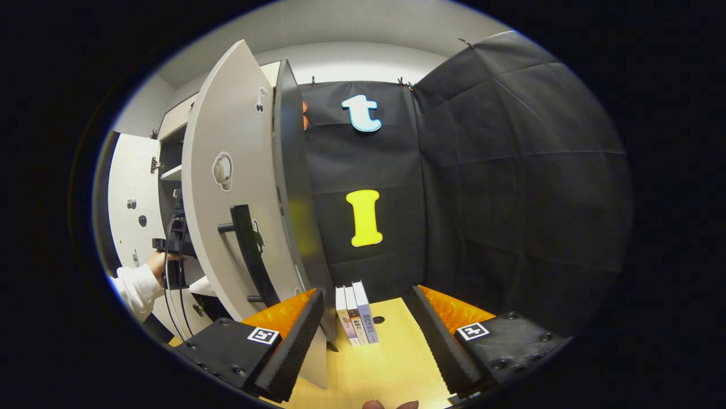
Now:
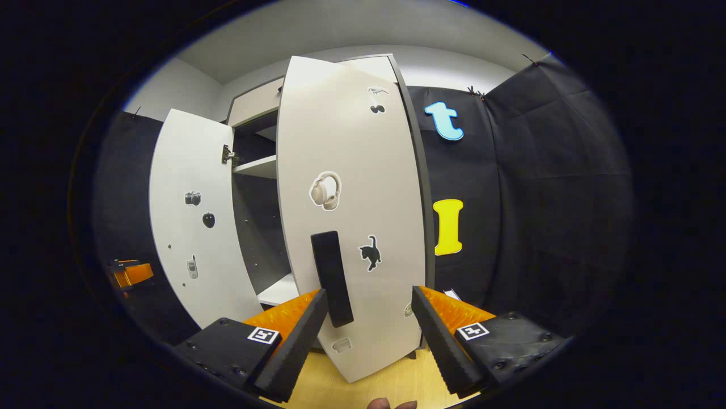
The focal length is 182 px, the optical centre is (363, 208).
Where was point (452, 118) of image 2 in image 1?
[371, 110]
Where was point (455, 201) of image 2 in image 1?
[370, 191]
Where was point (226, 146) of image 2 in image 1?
[154, 158]
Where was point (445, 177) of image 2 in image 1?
[359, 168]
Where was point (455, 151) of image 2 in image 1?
[372, 143]
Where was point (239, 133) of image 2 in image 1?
[165, 145]
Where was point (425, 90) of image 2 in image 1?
[348, 84]
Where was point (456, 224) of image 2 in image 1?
[373, 214]
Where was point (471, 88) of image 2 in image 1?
[400, 80]
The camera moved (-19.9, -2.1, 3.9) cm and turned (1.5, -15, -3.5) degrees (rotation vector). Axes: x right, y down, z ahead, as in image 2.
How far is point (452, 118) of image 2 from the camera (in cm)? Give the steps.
In image 1: (371, 110)
Lens distortion: too large to triangulate
Depth by eye ≈ 87.5 cm
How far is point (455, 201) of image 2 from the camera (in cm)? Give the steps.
In image 1: (370, 191)
Lens distortion: too large to triangulate
Depth by eye ≈ 87.8 cm
